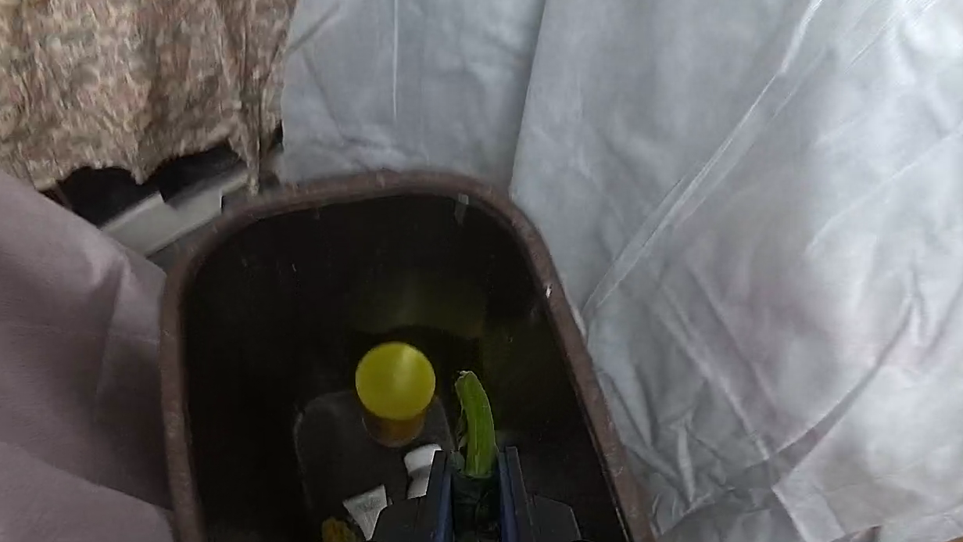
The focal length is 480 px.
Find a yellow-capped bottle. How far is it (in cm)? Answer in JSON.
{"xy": [395, 389], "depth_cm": 42.0}
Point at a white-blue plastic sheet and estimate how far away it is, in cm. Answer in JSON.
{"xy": [789, 170], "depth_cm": 17.4}
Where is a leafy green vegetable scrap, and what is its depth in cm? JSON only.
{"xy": [476, 420], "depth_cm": 12.5}
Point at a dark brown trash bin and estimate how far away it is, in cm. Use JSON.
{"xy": [566, 318], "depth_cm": 25.2}
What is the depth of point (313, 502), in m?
0.45
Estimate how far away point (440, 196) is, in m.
0.28
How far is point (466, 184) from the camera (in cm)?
27.9
